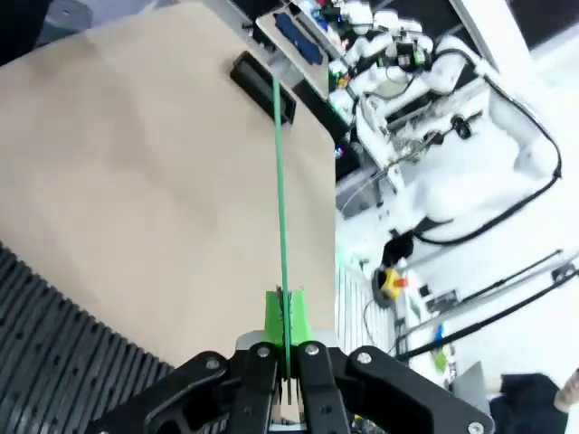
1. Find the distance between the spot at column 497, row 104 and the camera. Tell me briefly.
Around 76.3 cm.
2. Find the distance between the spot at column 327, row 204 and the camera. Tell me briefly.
Around 72.0 cm.
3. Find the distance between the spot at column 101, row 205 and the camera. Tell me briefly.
Around 28.8 cm.
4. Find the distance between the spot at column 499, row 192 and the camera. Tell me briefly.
Around 73.9 cm.
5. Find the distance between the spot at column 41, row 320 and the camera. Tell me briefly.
Around 17.4 cm.
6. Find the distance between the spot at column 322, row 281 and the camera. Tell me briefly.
Around 55.1 cm.
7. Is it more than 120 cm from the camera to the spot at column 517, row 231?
Yes.
